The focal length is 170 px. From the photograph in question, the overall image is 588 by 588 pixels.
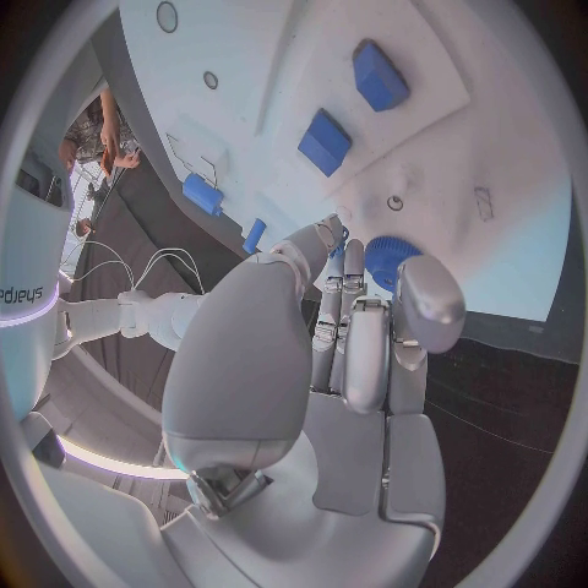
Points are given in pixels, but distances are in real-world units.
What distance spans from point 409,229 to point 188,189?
284mm

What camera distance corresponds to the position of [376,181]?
0.288 ft

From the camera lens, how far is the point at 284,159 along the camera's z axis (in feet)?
0.361

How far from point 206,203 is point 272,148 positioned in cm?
16.5

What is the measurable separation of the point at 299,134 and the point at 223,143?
0.090 metres

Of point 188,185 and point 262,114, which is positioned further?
point 188,185

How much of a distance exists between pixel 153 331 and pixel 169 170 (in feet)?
0.982

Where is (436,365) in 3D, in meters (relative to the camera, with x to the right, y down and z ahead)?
(0.573, 0.235, 0.518)

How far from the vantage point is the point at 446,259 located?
9.4 centimetres

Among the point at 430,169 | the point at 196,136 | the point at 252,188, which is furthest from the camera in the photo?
the point at 252,188

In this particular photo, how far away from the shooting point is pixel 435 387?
49.8 centimetres

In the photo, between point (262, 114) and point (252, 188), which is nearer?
point (262, 114)

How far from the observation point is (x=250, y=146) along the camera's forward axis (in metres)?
0.116

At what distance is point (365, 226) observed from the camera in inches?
4.95

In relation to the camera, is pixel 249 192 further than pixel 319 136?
Yes

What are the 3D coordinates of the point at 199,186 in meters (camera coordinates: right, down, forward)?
(-0.148, -0.130, 0.206)

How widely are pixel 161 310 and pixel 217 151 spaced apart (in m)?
0.308

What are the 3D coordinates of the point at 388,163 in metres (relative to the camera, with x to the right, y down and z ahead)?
(0.051, -0.058, 0.073)

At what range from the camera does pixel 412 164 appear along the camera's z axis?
0.065 meters

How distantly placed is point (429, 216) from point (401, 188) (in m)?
0.025

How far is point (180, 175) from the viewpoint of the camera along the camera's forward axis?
0.829 feet

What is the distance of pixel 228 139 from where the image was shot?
116mm

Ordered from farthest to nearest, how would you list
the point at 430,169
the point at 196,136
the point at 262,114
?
1. the point at 196,136
2. the point at 262,114
3. the point at 430,169
